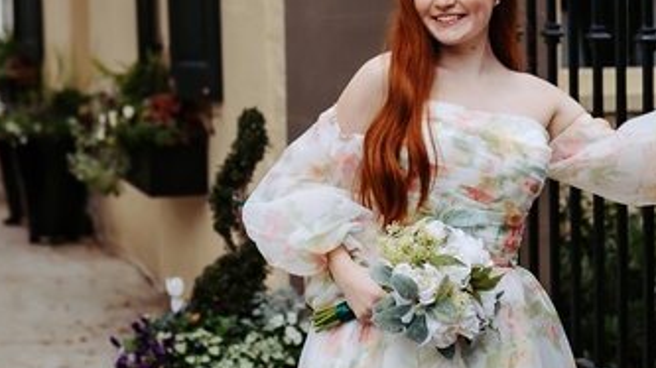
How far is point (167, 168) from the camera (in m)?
7.742
